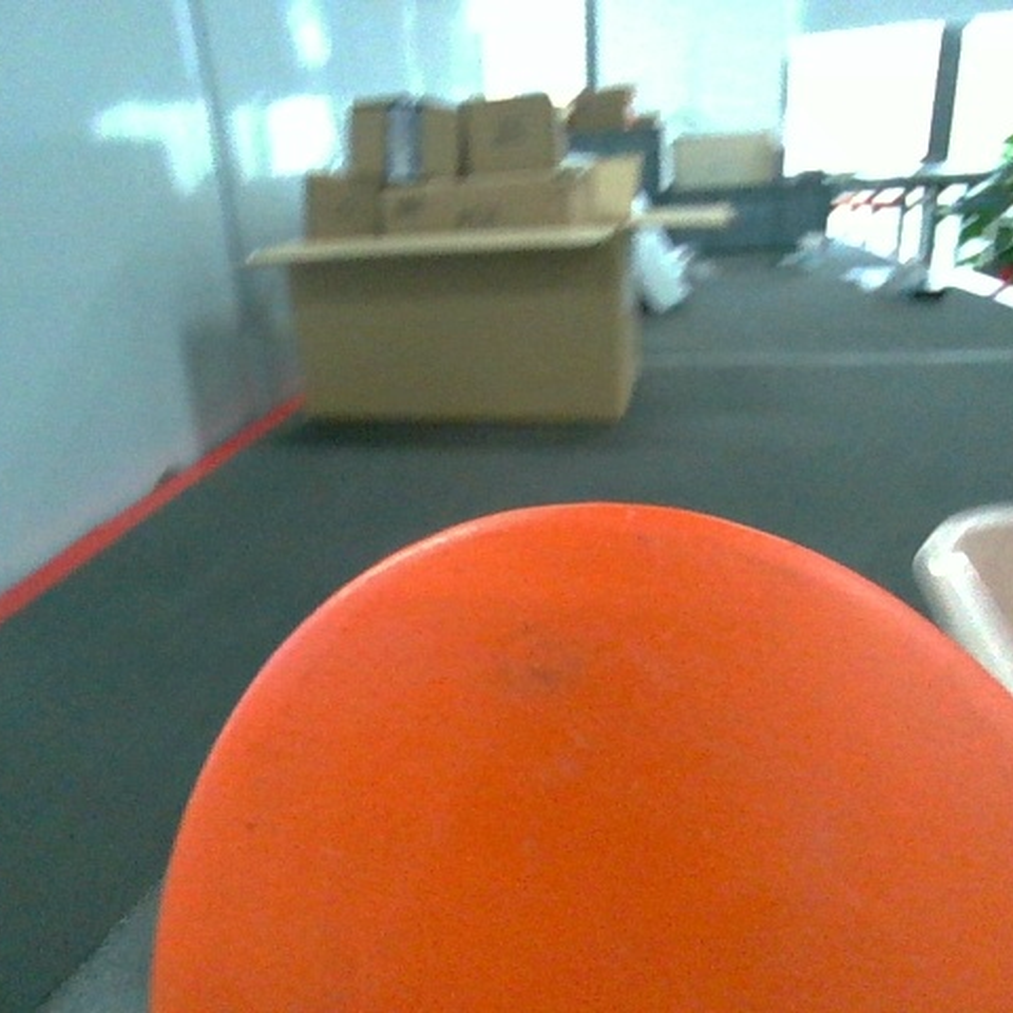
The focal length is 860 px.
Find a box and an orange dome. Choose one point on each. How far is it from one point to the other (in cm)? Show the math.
Box: at (513, 136), depth ≈ 105.9 cm
Orange dome: at (589, 758), depth ≈ 6.4 cm
Offset in the image plane ≈ 50.8 cm
Depth offset = 105.9 − 6.4 = 99.5 cm
Total distance = √(offset in the image plane² + depth offset²) = √(50.8² + 99.5²) = 111.7 cm
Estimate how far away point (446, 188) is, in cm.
109.1
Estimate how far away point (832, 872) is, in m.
0.059
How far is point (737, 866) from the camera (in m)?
0.059
